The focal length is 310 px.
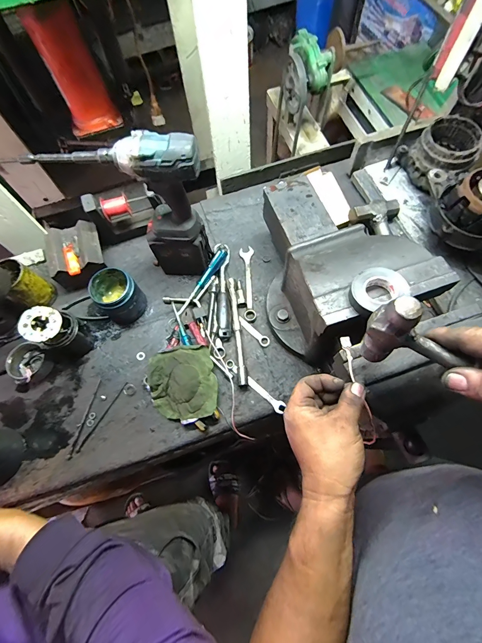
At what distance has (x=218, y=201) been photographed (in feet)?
2.712

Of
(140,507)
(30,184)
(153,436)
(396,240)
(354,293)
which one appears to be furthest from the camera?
(140,507)

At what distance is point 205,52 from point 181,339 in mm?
595

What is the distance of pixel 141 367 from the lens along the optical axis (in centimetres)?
68.0

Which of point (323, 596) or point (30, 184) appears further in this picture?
point (30, 184)

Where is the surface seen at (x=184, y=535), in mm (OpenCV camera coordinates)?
(-114, 435, 621)

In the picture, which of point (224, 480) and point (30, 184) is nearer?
point (30, 184)

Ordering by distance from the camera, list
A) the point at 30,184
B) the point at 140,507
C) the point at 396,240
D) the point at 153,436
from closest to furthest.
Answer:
the point at 396,240
the point at 153,436
the point at 30,184
the point at 140,507

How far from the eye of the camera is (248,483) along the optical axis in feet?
4.121

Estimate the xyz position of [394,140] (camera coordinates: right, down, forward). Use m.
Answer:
(0.371, -0.436, 0.736)

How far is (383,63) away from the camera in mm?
1052

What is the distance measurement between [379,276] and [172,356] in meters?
0.426

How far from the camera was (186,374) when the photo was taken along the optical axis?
24.23 inches

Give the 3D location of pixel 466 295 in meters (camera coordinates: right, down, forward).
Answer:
(0.489, -0.056, 0.663)

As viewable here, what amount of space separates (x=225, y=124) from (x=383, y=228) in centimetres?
47.5

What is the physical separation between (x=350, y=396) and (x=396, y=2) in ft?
5.484

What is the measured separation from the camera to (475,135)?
26.54 inches

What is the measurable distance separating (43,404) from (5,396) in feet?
0.295

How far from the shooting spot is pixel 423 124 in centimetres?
74.7

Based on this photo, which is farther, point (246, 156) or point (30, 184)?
point (30, 184)

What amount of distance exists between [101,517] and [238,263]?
49.54 inches

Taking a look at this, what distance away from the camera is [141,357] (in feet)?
2.257

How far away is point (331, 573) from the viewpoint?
296 mm
